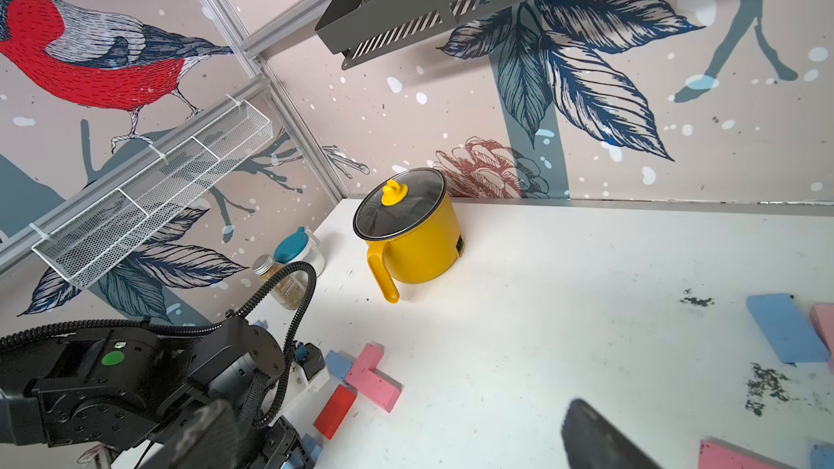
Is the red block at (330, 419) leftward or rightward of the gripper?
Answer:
left
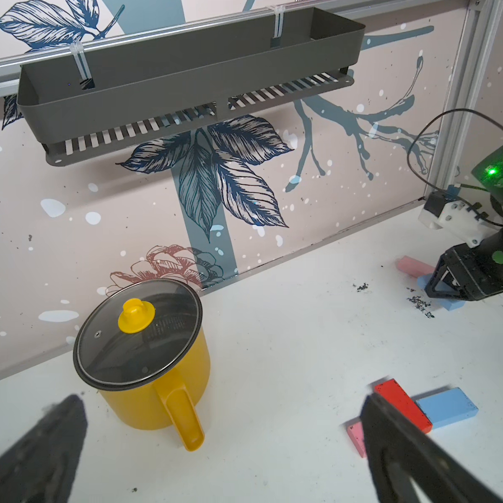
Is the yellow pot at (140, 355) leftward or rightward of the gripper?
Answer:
left
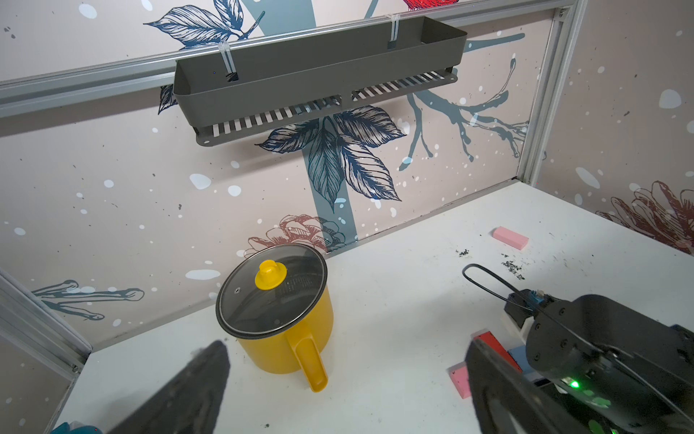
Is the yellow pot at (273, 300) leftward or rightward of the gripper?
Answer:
left
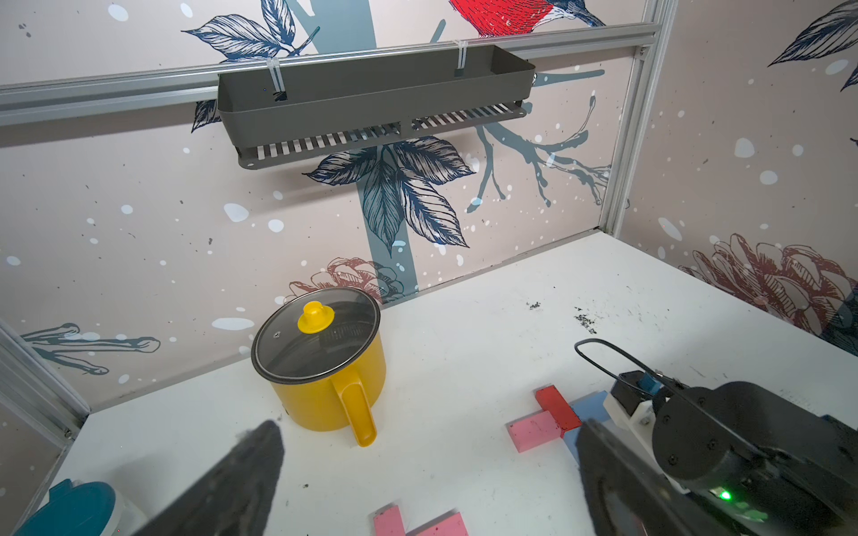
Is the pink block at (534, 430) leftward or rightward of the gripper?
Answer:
right
